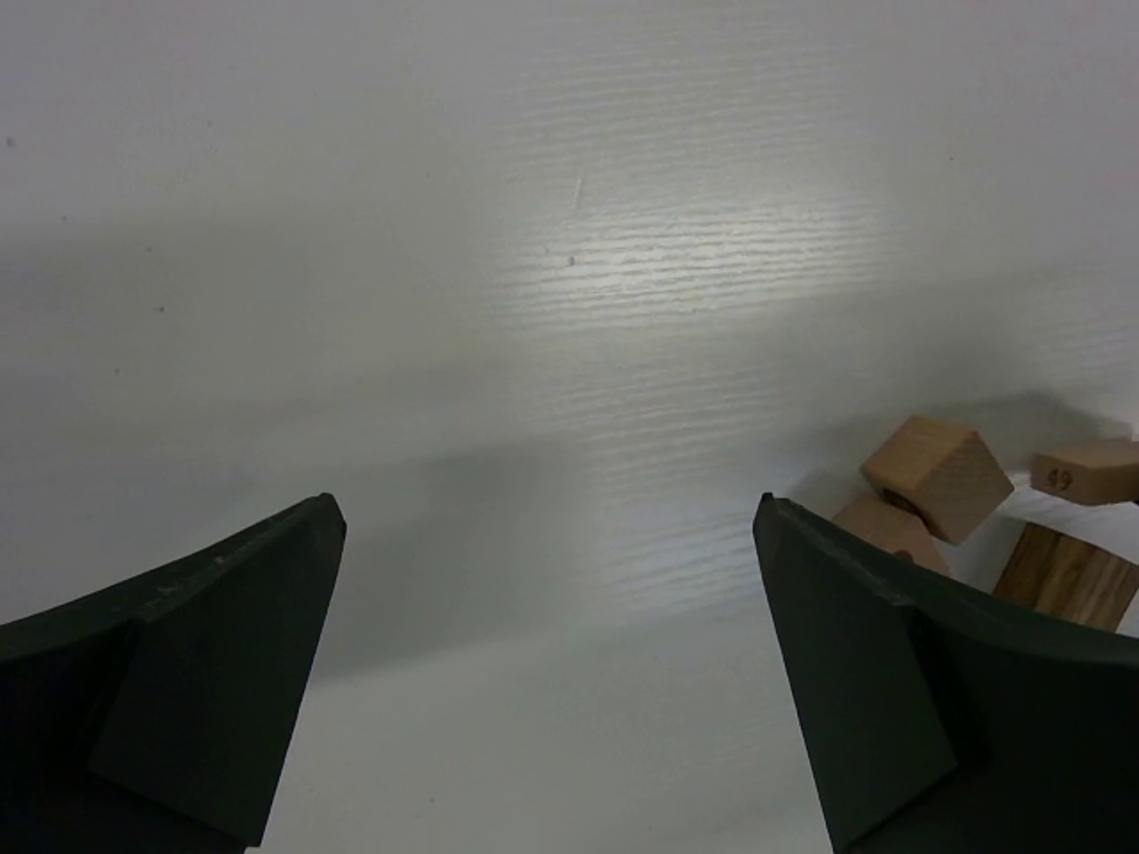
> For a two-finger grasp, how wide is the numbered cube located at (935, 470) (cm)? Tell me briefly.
4.0 cm wide.
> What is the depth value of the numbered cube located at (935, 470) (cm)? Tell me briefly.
About 23.0 cm from the camera.
